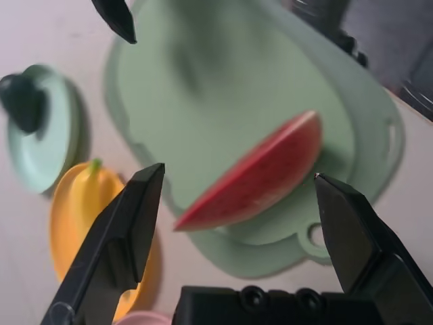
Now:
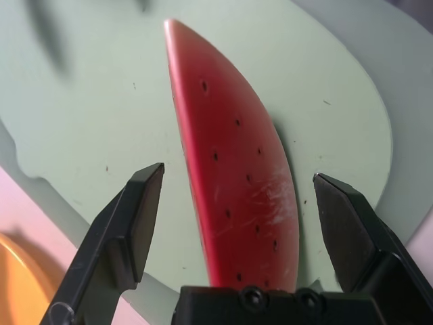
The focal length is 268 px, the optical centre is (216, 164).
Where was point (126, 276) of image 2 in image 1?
on the gripper
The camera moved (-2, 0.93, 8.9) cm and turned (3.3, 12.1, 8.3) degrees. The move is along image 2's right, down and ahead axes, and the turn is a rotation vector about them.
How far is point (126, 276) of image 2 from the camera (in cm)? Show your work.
Same point in image 1: it moves with the camera, so can't triangulate
Depth ≈ 8.5 cm
